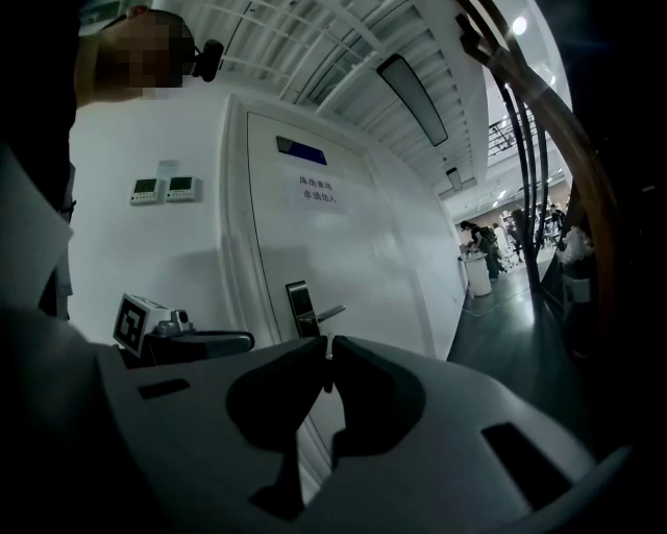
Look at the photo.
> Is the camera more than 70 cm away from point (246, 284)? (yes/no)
No.
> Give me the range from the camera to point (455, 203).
Roughly 366.2 cm.
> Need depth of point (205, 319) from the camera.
Roughly 30.9 cm.
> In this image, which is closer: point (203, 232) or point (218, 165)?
Point (203, 232).
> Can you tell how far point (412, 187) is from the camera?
Roughly 186.7 cm.
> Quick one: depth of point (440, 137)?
Roughly 123.1 cm.
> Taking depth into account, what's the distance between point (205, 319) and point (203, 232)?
Roughly 23.4 cm.
